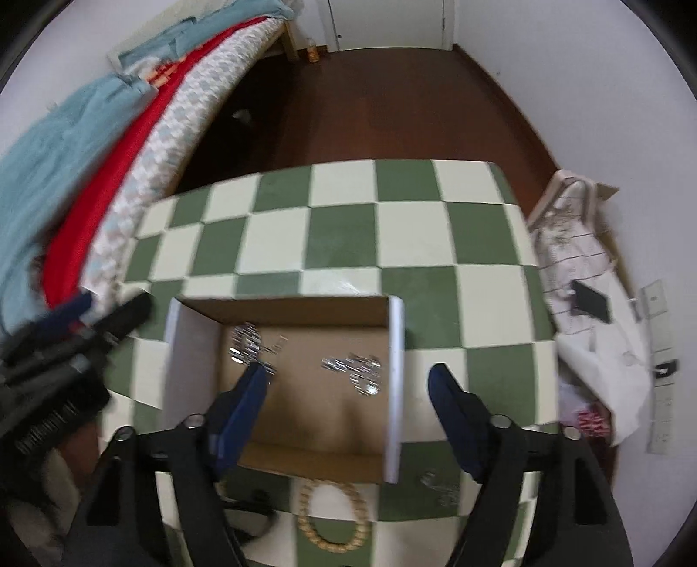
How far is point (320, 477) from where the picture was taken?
139 millimetres

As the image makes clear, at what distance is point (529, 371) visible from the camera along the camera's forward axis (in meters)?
0.20

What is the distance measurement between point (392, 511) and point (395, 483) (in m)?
0.03

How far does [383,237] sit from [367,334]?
0.329 feet

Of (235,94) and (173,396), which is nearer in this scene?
(173,396)

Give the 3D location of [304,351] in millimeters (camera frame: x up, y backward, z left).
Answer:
(-49, -239, 38)

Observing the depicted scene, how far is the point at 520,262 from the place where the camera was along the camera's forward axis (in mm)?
239

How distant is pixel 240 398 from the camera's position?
0.09 meters

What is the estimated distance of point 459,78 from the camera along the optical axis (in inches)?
42.90

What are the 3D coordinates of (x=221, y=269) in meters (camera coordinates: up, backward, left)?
(0.031, -0.283, 0.143)

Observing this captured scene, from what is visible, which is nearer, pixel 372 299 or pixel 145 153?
pixel 372 299

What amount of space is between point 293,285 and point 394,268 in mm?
100

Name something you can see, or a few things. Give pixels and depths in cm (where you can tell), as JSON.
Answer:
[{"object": "phone", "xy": [590, 301]}, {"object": "wooden bead bracelet", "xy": [333, 515]}, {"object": "open white cardboard box", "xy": [394, 393], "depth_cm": 15.0}, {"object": "black band", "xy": [253, 502]}]

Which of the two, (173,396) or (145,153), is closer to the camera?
(173,396)

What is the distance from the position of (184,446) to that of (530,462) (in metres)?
0.11

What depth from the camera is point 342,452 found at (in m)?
0.20

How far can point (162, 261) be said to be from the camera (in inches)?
12.02

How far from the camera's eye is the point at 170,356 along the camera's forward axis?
181mm
